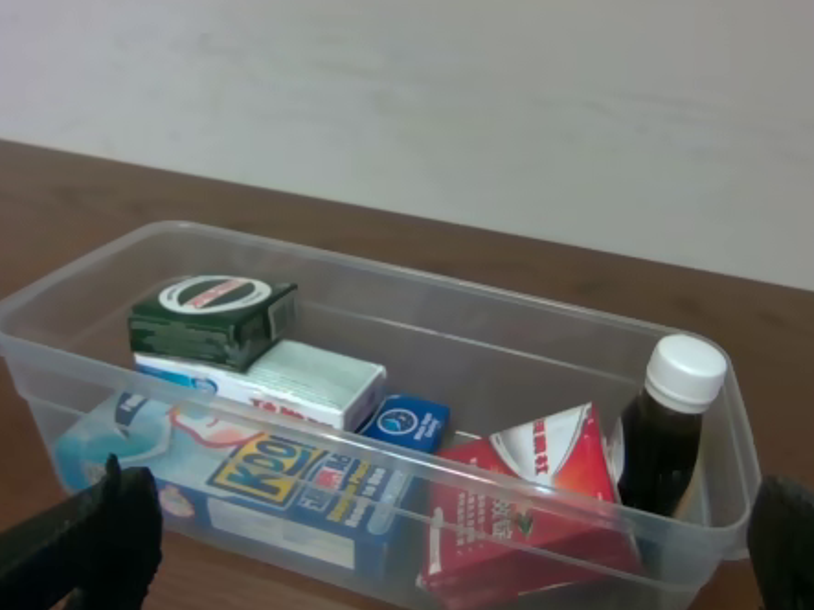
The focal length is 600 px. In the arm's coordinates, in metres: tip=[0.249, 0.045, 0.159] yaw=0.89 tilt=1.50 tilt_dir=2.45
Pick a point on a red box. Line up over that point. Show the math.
Red box: pixel (535, 508)
Going straight down, the gripper lands: below the picture
Offset right in the picture ≈ 0.032 m
Offset up in the picture ≈ 0.078 m
Picture right, in the arm's axes = (cos(yaw), sin(yaw)) = (cos(0.89), sin(0.89)) = (0.629, 0.777)
Picture up, in the arm's axes = (-sin(yaw), cos(yaw)) = (-0.777, 0.629)
Move = offset right * picture right + offset up * picture up = 0.032 * (0.629, 0.777) + 0.078 * (-0.777, 0.629) = (-0.040, 0.074) m
New position = tip + move = (0.249, 0.045) + (-0.040, 0.074) = (0.209, 0.119) m
Length of the move = sqrt((-0.040)^2 + 0.074^2) = 0.084 m
Lined up before moving (within 0.02 m)? 0.084 >= 0.02, so no
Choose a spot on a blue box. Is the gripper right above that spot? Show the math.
Blue box: pixel (278, 493)
Going straight down, the gripper lands: below the picture
Offset right in the picture ≈ -0.064 m
Offset up in the picture ≈ 0.103 m
Picture right, in the arm's axes = (cos(yaw), sin(yaw)) = (cos(0.89), sin(0.89)) = (0.629, 0.777)
Picture up, in the arm's axes = (-sin(yaw), cos(yaw)) = (-0.777, 0.629)
Move = offset right * picture right + offset up * picture up = -0.064 * (0.629, 0.777) + 0.103 * (-0.777, 0.629) = (-0.120, 0.015) m
New position = tip + move = (0.249, 0.045) + (-0.120, 0.015) = (0.129, 0.060) m
Length of the move = sqrt((-0.120)^2 + 0.015^2) = 0.121 m
Lined up (within 0.02 m)? 0.121 >= 0.02, so no
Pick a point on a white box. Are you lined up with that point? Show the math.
White box: pixel (304, 379)
Going straight down, the gripper lands: below the picture
Offset right in the picture ≈ -0.069 m
Offset up in the picture ≈ 0.174 m
Picture right, in the arm's axes = (cos(yaw), sin(yaw)) = (cos(0.89), sin(0.89)) = (0.629, 0.777)
Picture up, in the arm's axes = (-sin(yaw), cos(yaw)) = (-0.777, 0.629)
Move = offset right * picture right + offset up * picture up = -0.069 * (0.629, 0.777) + 0.174 * (-0.777, 0.629) = (-0.179, 0.056) m
New position = tip + move = (0.249, 0.045) + (-0.179, 0.056) = (0.070, 0.101) m
Length of the move = sqrt((-0.179)^2 + 0.056^2) = 0.188 m
Lined up (within 0.02 m)? 0.188 >= 0.02, so no
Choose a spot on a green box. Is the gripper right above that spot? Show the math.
Green box: pixel (212, 315)
Going straight down, the gripper lands: below the picture
Offset right in the picture ≈ -0.115 m
Offset up in the picture ≈ 0.187 m
Picture right, in the arm's axes = (cos(yaw), sin(yaw)) = (cos(0.89), sin(0.89)) = (0.629, 0.777)
Picture up, in the arm's axes = (-sin(yaw), cos(yaw)) = (-0.777, 0.629)
Move = offset right * picture right + offset up * picture up = -0.115 * (0.629, 0.777) + 0.187 * (-0.777, 0.629) = (-0.218, 0.028) m
New position = tip + move = (0.249, 0.045) + (-0.218, 0.028) = (0.031, 0.073) m
Length of the move = sqrt((-0.218)^2 + 0.028^2) = 0.220 m
Lined up (within 0.02 m)? 0.220 >= 0.02, so no
